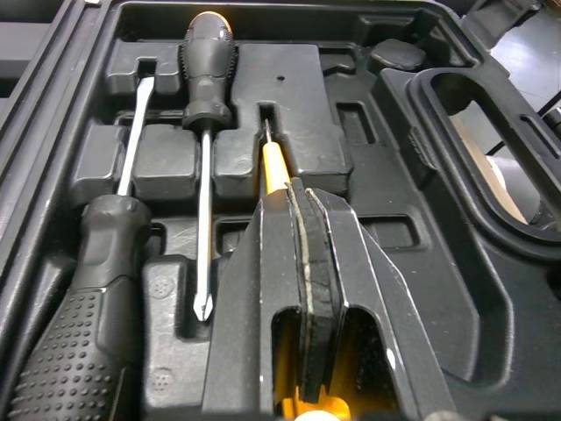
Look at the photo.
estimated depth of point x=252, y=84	15.8 cm
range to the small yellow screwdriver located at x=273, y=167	12.4 cm
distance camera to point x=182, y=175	12.5 cm
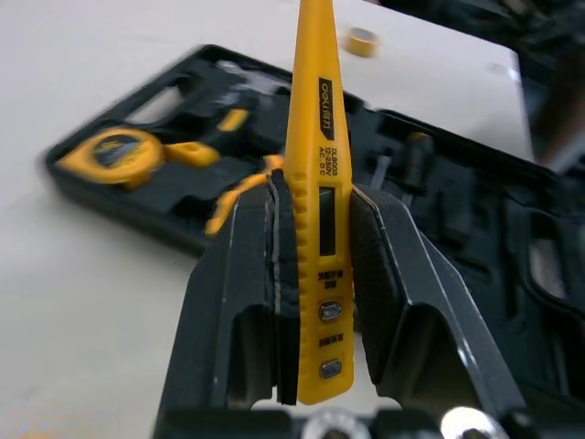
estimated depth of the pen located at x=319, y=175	8.6 cm
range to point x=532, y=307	25.4 cm
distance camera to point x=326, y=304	8.5 cm
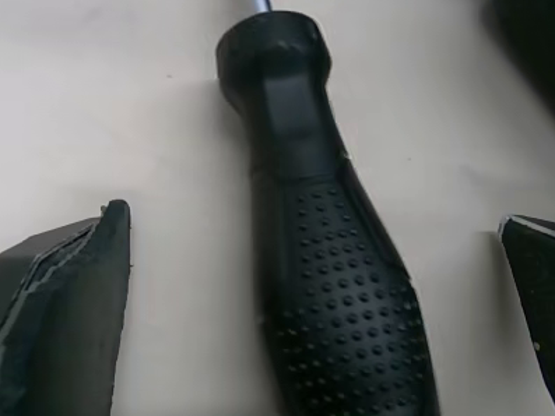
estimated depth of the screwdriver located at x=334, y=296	8.1 cm
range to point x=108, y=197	10.7 cm
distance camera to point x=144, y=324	9.9 cm
